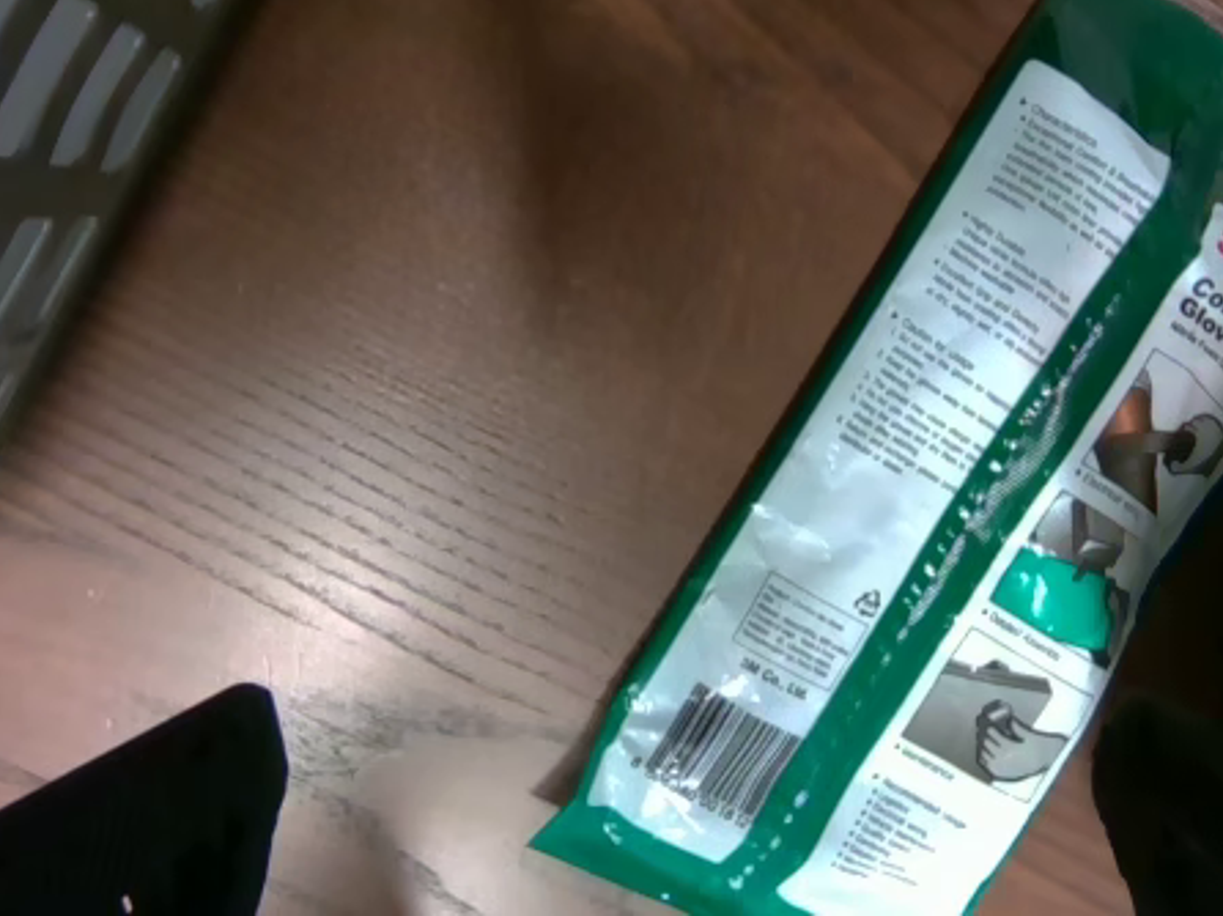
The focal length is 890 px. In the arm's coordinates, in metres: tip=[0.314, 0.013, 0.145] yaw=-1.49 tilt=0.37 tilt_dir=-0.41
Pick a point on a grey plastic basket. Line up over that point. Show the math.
Grey plastic basket: at (9, 47)
Where the gripper would land: (579, 471)
Offset right in the picture ≈ -0.081 m
Offset up in the picture ≈ 0.079 m
Picture right, in the arm's axes = (cos(yaw), sin(yaw)) = (cos(-1.49), sin(-1.49)) = (0.081, -0.997)
Picture up, in the arm's axes = (-sin(yaw), cos(yaw)) = (0.997, 0.081)
Move = offset right · picture right + offset up · picture up = -0.081 · (0.081, -0.997) + 0.079 · (0.997, 0.081) = (0.072, 0.087) m
Goal = tip + move = (0.314, 0.013) + (0.072, 0.087) = (0.386, 0.100) m
Length of the move = √(0.072² + 0.087²) = 0.113 m
Lined up already (within 0.02 m)? 0.113 ≥ 0.02, so no
